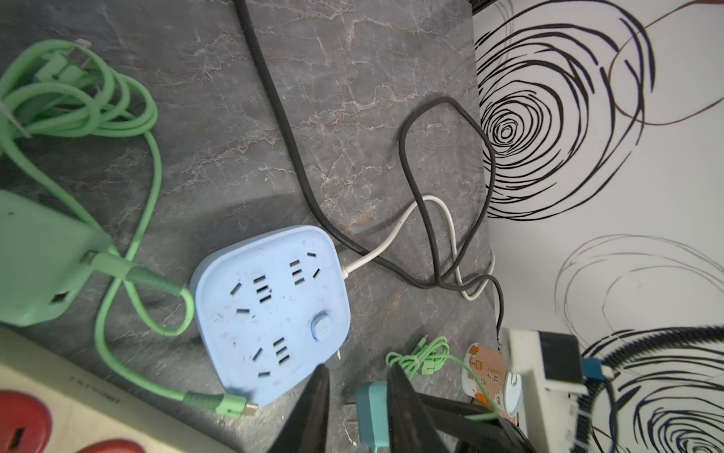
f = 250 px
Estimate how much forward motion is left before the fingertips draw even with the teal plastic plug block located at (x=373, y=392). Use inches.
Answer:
Approximately 2.9 in.
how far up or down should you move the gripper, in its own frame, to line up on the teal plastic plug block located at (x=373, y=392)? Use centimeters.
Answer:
12.7 cm down.
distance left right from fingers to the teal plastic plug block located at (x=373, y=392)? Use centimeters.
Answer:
1.2 cm to the right.
